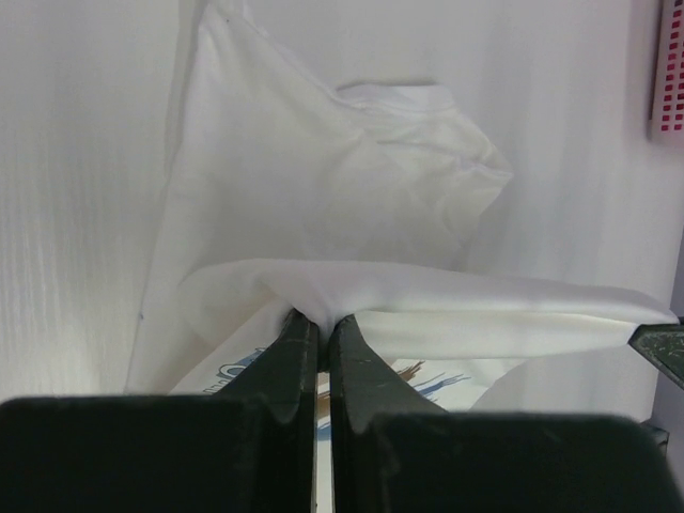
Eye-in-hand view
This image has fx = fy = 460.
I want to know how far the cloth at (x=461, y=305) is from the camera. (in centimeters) 18.0
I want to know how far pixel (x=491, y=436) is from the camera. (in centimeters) 3.3
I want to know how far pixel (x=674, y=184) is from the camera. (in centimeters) 60.6
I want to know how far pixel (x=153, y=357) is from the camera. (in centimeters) 25.8
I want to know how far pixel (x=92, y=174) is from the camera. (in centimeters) 22.6
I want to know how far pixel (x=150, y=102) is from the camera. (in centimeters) 23.7
